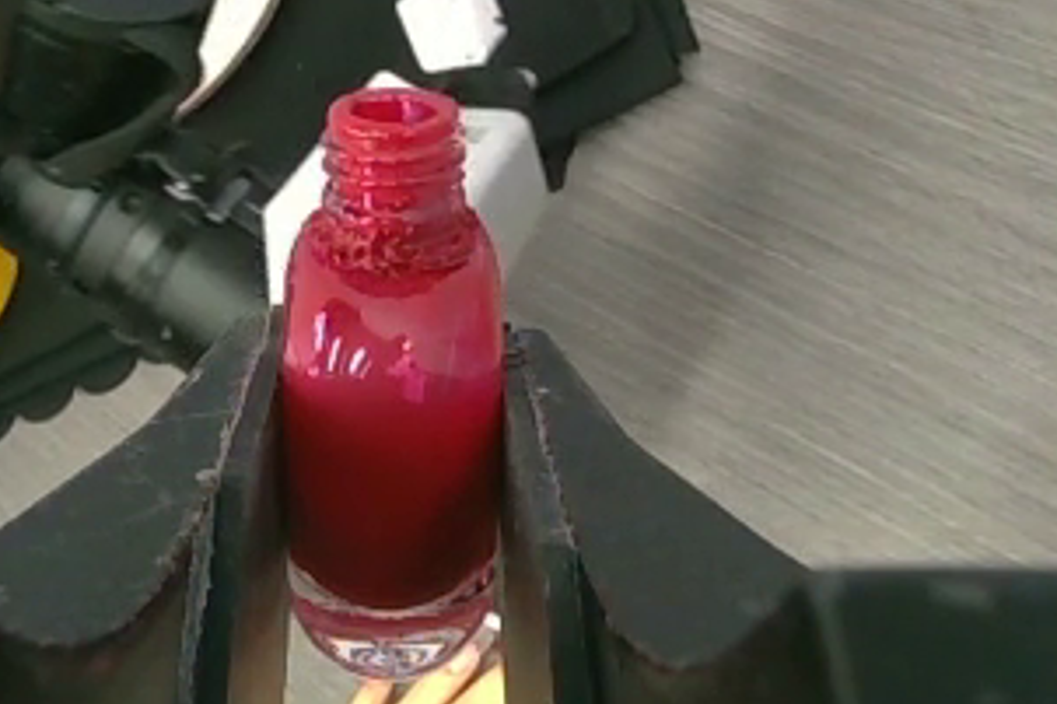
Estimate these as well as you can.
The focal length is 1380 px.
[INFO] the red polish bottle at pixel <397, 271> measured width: 1.9 centimeters
